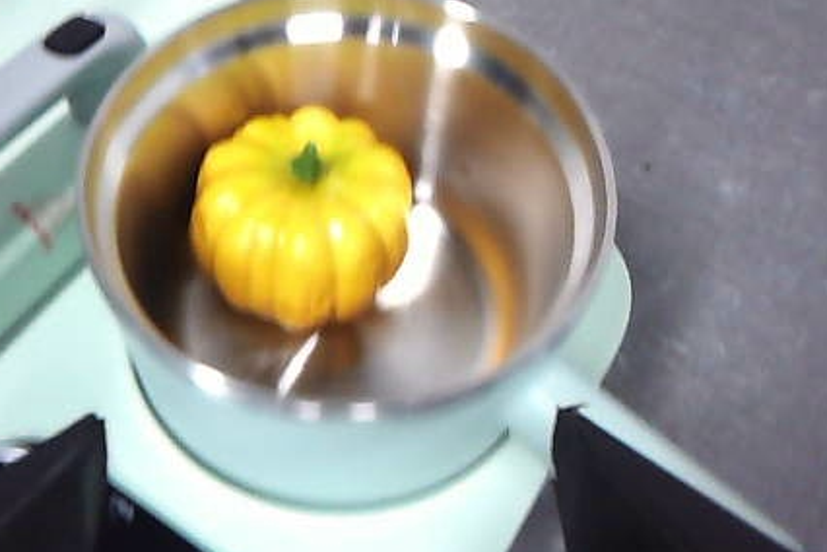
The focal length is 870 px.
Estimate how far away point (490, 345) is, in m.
0.31
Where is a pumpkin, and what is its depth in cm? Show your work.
Location: (299, 212)
Endpoints: (281, 324), (322, 108)
Apparent span = √((322 - 281)² + (324 - 108)²) = 220 px
Actual span ≈ 7.9 cm
Depth = focal length · actual span / apparent span = 870 · 7.9 / 220 = 31.2 cm
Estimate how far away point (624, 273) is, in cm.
33.8
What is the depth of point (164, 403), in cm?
27.0
